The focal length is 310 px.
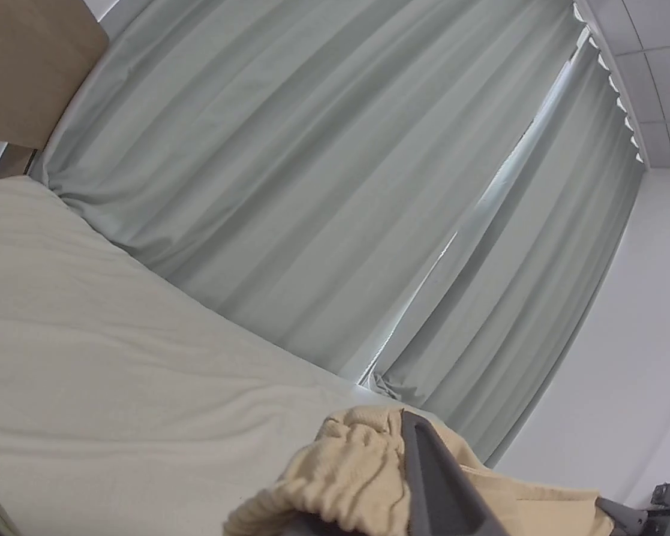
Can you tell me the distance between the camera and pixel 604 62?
137.5 centimetres

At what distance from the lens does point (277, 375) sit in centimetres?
89.6

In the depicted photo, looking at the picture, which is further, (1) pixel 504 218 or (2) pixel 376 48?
(1) pixel 504 218

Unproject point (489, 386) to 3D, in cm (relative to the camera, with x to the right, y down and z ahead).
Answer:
(86.4, 69.4, 158.5)

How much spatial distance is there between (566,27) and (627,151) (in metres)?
1.147

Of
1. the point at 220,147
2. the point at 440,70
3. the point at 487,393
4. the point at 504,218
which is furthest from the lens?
the point at 487,393

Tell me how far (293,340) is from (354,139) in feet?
2.549

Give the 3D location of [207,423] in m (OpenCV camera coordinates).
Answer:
(-0.226, 0.267, 0.501)

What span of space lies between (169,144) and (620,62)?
2.658m

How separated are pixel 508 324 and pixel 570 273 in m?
0.610

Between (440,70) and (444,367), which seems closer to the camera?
(440,70)

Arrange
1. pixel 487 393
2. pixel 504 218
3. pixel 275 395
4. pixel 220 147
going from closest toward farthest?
pixel 275 395
pixel 220 147
pixel 504 218
pixel 487 393

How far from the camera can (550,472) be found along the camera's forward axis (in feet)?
4.877

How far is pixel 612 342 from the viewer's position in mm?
1572

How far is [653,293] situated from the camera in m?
1.464

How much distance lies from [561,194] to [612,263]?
3.050ft

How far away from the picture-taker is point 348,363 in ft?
4.214

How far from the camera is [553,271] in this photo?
1565mm

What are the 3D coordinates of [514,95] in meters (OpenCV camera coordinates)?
(0.838, -0.840, 1.207)

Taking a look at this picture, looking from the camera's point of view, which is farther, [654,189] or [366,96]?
[654,189]

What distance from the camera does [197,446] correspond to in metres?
0.430

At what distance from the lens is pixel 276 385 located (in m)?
0.825

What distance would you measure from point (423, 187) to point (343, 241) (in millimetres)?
388
